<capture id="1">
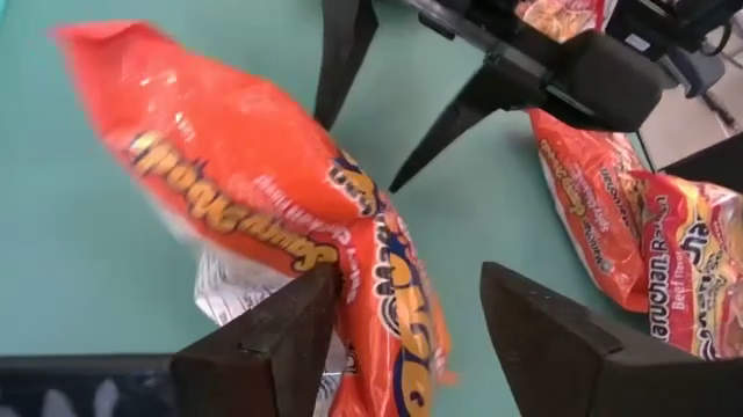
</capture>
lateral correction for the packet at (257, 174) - left
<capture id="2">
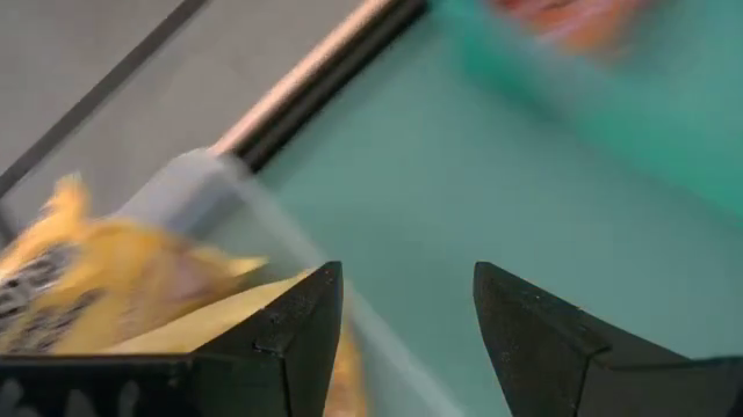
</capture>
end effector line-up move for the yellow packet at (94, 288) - 12.6 centimeters to the left, 2.7 centimeters down
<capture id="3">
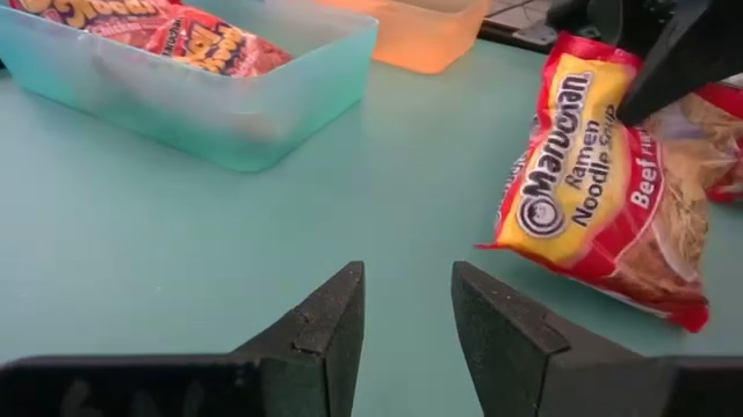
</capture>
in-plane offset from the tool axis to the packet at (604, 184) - 9.8 centimeters to the right, 0.8 centimeters up
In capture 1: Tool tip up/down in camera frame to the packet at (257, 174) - up
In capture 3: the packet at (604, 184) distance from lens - 17.6 centimeters
